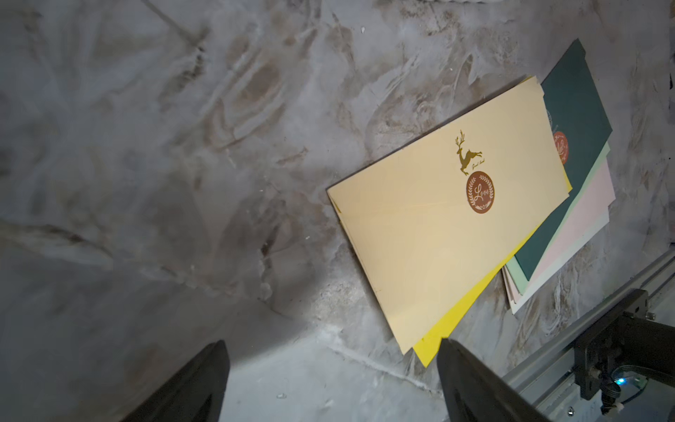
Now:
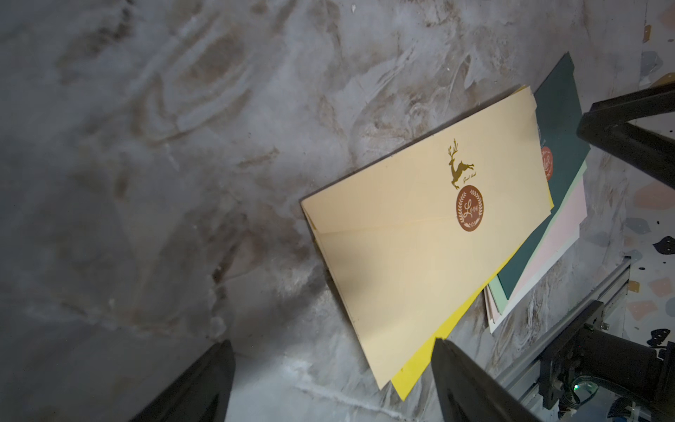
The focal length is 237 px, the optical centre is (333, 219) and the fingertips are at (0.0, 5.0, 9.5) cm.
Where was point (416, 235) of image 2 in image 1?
[430, 218]
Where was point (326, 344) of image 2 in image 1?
[354, 312]
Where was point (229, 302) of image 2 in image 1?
[274, 272]
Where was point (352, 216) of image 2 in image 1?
[370, 201]
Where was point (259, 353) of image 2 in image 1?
[299, 316]
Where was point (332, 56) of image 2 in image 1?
[347, 70]
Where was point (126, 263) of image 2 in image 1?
[201, 238]
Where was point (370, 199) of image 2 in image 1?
[386, 187]
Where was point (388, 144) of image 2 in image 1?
[399, 138]
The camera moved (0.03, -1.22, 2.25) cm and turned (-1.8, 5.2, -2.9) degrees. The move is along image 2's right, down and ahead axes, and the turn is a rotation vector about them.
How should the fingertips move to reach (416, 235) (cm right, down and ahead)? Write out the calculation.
In image 1: (430, 218)
Lens distortion: small
Without the rotation = (430, 218) rotated by (1.8, -5.2, 2.9) degrees = (406, 215)
Parallax in y = 215 − 235 = -20 px
Pixels from centre = 215 − 219 = -4 px
Depth = (focal length × move down − pixels from centre × move ahead) / parallax = (237 × (-1.22) − (-4) × 2.25) / (-20) = (-289.14 − (-9)) / (-20) = -280.14 / (-20) = 14.0 cm
Right of the camera = (x − centre x) × depth / focal length = (416 − 333) × 14.0 / 237 = 4.9 cm
Down from the camera = (y − centre y) × depth / focal length = (235 − 219) × 14.0 / 237 = 0.9 cm
Offset = (right, down, depth) − fingertips = (4.9, 0.9, 14.0) − (0.0, 5.0, 9.5) = (4.9, -4.1, 4.5) cm
Would the fingertips close on that exact spot? no
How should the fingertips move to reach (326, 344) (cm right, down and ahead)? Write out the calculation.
In image 1: (354, 312)
Lens distortion: small
Without the rotation = (354, 312) rotated by (1.8, -5.2, 2.9) degrees = (328, 304)
Parallax in y = 304 − 344 = -40 px
Pixels from centre = 304 − 219 = 85 px
Depth = (focal length × move down − pixels from centre × move ahead) / parallax = (237 × (-1.22) − 85 × 2.25) / (-40) = (-289.14 − 191.25) / (-40) = -480.39 / (-40) = 12.0 cm
Right of the camera ≈ -0.3 cm
Down from the camera ≈ 5.9 cm
Offset = (right, down, depth) − fingertips = (-0.3, 5.9, 12.0) − (0.0, 5.0, 9.5) = (-0.3, 0.9, 2.5) cm
Would the fingertips close on that exact spot? no
